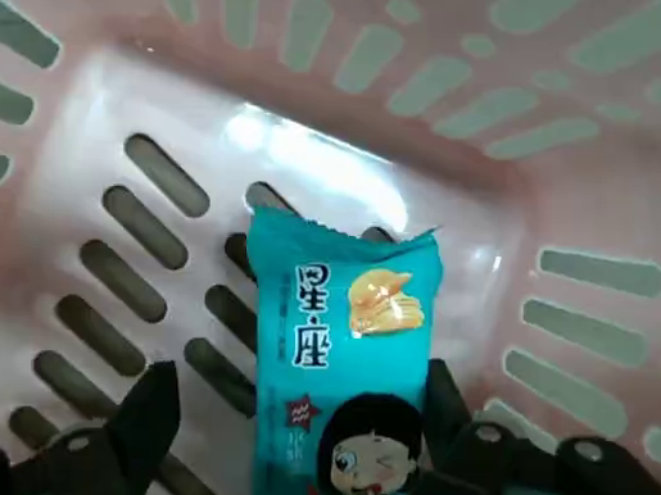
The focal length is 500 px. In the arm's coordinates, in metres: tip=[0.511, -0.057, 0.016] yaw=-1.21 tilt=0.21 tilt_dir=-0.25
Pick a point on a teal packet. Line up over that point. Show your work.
Teal packet: pixel (343, 362)
Going straight down, the gripper lands at: (303, 371)
Offset right in the image ≈ 0.007 m
Offset up in the image ≈ 0.012 m
Image right, in the arm's axes = (cos(yaw), sin(yaw)) = (cos(-1.21), sin(-1.21)) = (0.353, -0.936)
Image up, in the arm's axes = (-sin(yaw), cos(yaw)) = (0.936, 0.353)
Move = offset right · image right + offset up · image up = 0.007 · (0.353, -0.936) + 0.012 · (0.936, 0.353) = (0.014, -0.002) m
New position = tip + move = (0.511, -0.057) + (0.014, -0.002) = (0.525, -0.059) m
Distance to move = √(0.014² + (-0.002)²) = 0.014 m
Lined up already (within 0.02 m)? 0.014 < 0.02, so yes
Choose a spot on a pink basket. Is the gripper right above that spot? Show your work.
Pink basket: pixel (587, 181)
Going straight down, the gripper lands at: (303, 371)
Offset right in the image ≈ 0.073 m
Offset up in the image ≈ 0.057 m
Image right, in the arm's axes = (cos(yaw), sin(yaw)) = (cos(-1.21), sin(-1.21)) = (0.353, -0.936)
Image up, in the arm's axes = (-sin(yaw), cos(yaw)) = (0.936, 0.353)
Move = offset right · image right + offset up · image up = 0.073 · (0.353, -0.936) + 0.057 · (0.936, 0.353) = (0.079, -0.048) m
New position = tip + move = (0.511, -0.057) + (0.079, -0.048) = (0.590, -0.105) m
Distance to move = √(0.079² + (-0.048)²) = 0.092 m
Lined up (within 0.02 m)? 0.092 ≥ 0.02, so no
